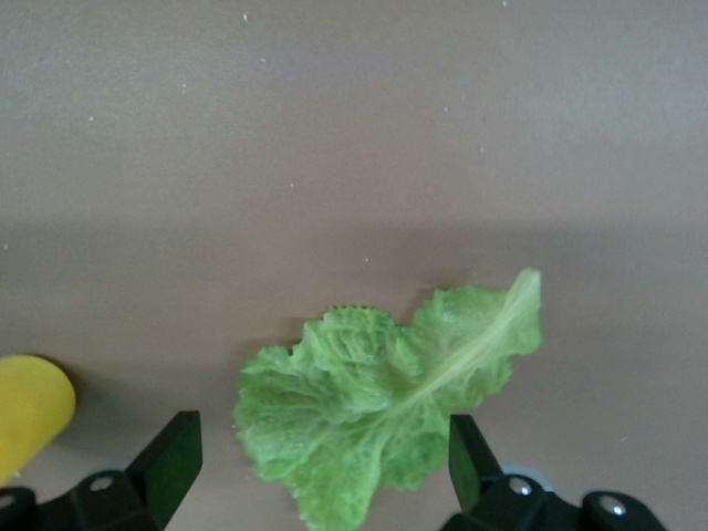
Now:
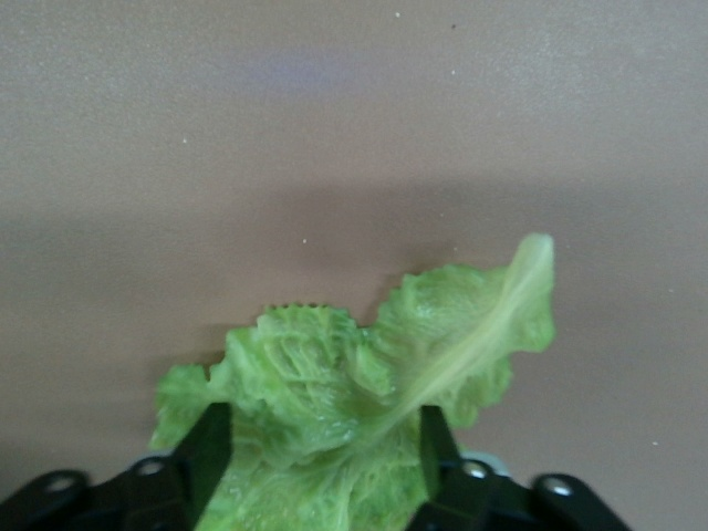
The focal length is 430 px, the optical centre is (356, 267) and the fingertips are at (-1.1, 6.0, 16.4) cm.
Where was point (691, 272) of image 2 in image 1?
[654, 305]
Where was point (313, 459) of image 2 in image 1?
[358, 419]
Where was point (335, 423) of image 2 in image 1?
[376, 394]
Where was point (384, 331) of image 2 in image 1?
[417, 329]
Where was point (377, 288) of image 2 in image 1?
[414, 297]
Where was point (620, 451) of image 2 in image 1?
[596, 442]
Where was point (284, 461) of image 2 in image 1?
[338, 418]
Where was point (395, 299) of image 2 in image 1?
[427, 306]
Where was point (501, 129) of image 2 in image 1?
[514, 190]
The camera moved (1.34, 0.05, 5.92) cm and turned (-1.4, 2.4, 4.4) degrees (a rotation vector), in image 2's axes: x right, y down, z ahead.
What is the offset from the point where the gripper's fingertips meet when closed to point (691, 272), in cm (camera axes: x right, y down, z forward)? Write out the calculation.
Match in image 1: (654, 305)
Lens distortion: small
Corrected for the turn = (654, 305) rotated by (1.4, -2.4, -4.4) degrees = (629, 272)
Shift in x = 629 − 691 = -62 px
Pixels from centre = 629 − 356 = 273 px
Depth = (focal length × move right − pixels from centre × move ahead) / shift = (430 × 1.34 − 273 × 5.92) / (-62) = (576.2 − 1616.16) / (-62) = -1039.96 / (-62) = 16.8 cm
Right of the camera ≈ 13.3 cm
Down from the camera ≈ 0.2 cm
Offset = (right, down, depth) − fingertips = (13.3, 0.2, 16.8) − (-1.1, 6.0, 16.4) = (14.4, -5.8, 0.4) cm
Between the fingers? no
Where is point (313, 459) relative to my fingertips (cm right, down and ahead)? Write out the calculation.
Match in image 1: (358, 419)
Lens distortion: small
Corrected for the turn = (358, 419) rotated by (1.4, -2.4, -4.4) degrees = (351, 407)
Shift in y = 407 − 459 = -52 px
Pixels from centre = 407 − 267 = 140 px
Depth = (focal length × move down − pixels from centre × move ahead) / shift = (430 × 0.05 − 140 × 5.92) / (-52) = (21.5 − 828.8) / (-52) = -807.3 / (-52) = 15.5 cm
Right of the camera = (x − centre x) × depth / focal length = (313 − 356) × 15.5 / 430 = -1.6 cm
Down from the camera = (y − centre y) × depth / focal length = (459 − 267) × 15.5 / 430 = 6.9 cm
Offset = (right, down, depth) − fingertips = (-1.6, 6.9, 15.5) − (-1.1, 6.0, 16.4) = (-0.5, 0.9, -0.9) cm
Between the fingers? yes
